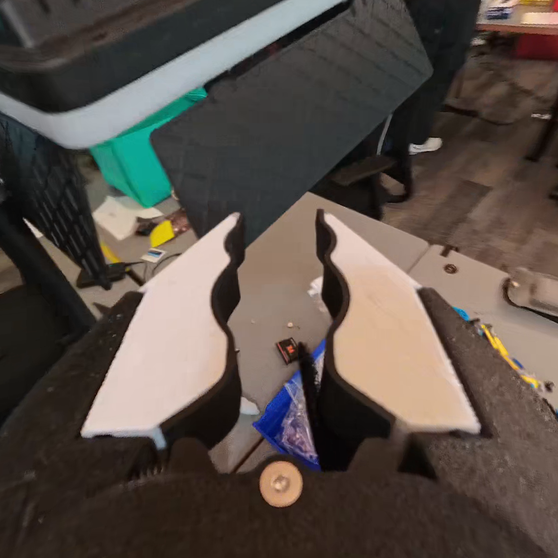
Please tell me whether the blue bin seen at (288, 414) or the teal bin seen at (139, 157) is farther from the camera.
teal bin

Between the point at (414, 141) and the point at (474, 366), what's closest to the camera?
point at (474, 366)

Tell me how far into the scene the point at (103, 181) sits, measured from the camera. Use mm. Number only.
1428

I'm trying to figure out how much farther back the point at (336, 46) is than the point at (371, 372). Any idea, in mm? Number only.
136

